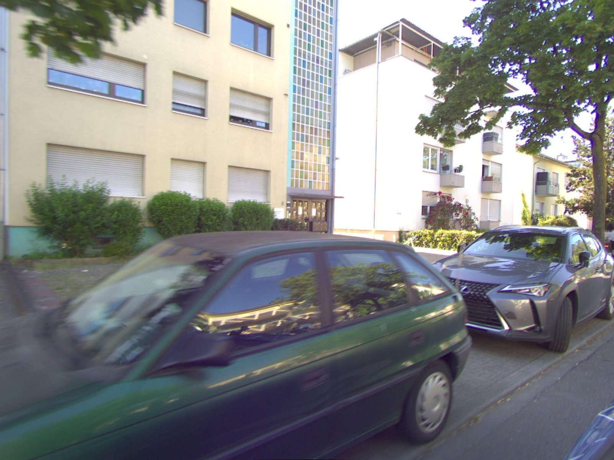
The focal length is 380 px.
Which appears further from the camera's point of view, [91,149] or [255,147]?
[255,147]

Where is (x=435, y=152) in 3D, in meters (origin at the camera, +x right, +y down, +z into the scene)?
(8.27, -4.81, 24.56)

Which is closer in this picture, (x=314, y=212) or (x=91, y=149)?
(x=91, y=149)

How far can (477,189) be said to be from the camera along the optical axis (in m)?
27.5

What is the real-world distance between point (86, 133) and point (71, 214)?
258 cm

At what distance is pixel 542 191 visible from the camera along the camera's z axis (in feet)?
115

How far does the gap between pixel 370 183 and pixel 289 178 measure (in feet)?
28.3

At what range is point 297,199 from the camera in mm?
15996

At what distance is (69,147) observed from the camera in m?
10.7

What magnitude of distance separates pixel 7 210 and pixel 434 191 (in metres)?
21.3

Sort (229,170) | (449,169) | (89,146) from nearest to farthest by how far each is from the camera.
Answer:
(89,146), (229,170), (449,169)

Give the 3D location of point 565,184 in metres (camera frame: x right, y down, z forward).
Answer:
(27.44, -4.62, 40.55)

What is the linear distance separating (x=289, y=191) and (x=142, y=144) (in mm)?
5886

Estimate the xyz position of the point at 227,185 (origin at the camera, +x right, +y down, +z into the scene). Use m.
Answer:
(-2.88, -1.55, 13.75)

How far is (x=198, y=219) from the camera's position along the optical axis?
40.9ft

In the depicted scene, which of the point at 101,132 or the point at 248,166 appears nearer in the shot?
the point at 101,132

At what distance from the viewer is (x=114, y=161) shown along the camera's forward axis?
450 inches

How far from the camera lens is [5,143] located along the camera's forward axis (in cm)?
958

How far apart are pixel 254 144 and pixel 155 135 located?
3.69 metres

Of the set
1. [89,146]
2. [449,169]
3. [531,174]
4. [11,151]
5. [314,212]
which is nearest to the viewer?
[11,151]

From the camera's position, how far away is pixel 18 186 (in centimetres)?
980

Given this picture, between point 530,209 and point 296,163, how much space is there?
28442 mm

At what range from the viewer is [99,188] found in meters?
10.5
